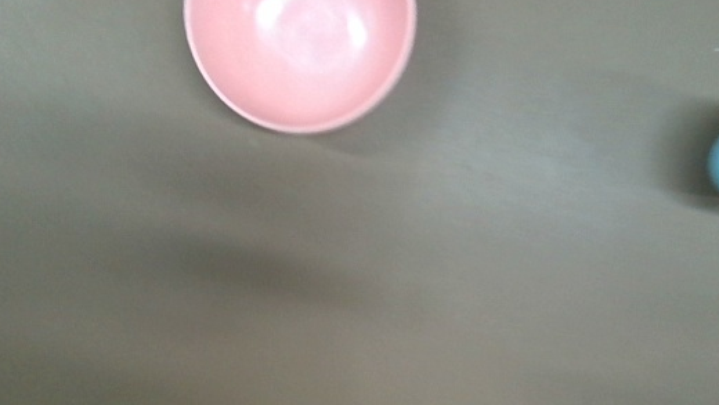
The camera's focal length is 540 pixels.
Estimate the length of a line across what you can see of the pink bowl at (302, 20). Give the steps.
Real span: about 13.5 cm
Edges: (184, 26), (415, 26)
Span in pixels = 415 - 184 = 231 px
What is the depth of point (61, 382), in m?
0.41
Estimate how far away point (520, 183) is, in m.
0.38
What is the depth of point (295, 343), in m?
0.40
